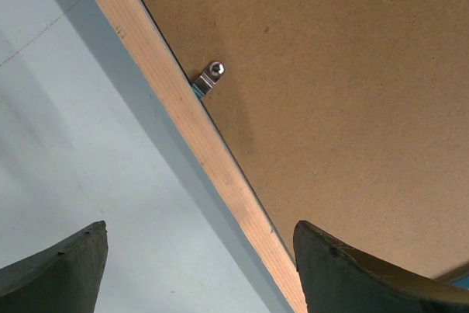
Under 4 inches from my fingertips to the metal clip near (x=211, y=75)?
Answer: yes
